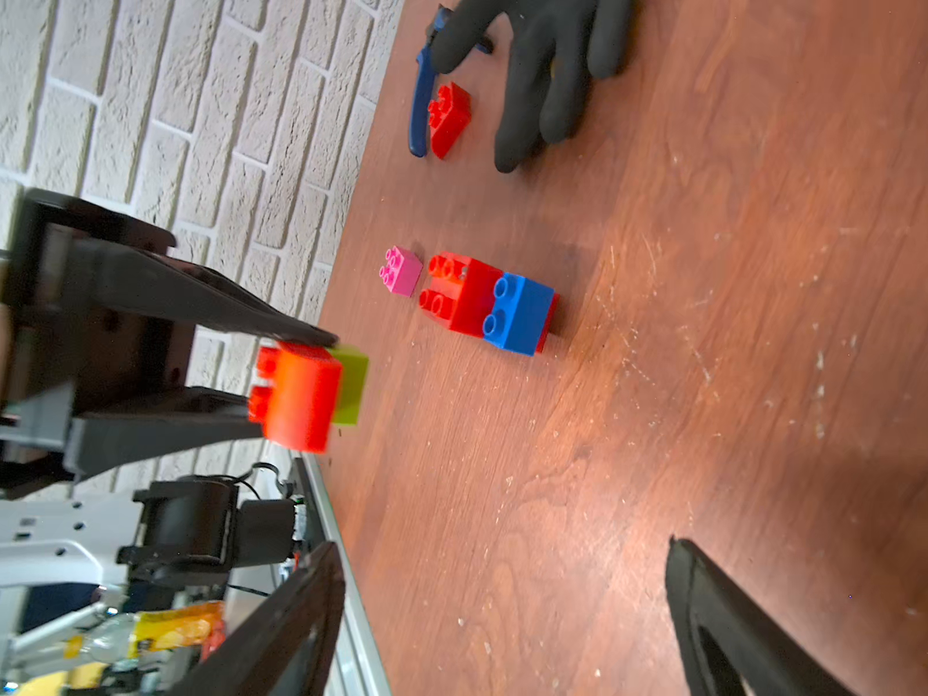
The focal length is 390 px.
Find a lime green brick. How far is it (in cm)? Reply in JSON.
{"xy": [355, 361], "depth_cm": 18.0}
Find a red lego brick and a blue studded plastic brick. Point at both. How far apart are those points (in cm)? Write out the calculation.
Red lego brick: at (452, 114), depth ~ 31.3 cm
Blue studded plastic brick: at (517, 320), depth ~ 17.0 cm
Difference across the image ~ 16.8 cm
Depth difference = 31.3 - 17.0 = 14.3 cm
Distance = sqrt(difference across the image**2 + depth difference**2) = sqrt(16.8**2 + 14.3**2) = 22.1 cm
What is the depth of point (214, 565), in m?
0.385
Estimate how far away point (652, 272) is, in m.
0.161
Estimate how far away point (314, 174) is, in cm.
64.0
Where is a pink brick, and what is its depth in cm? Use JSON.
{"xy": [401, 269], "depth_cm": 33.1}
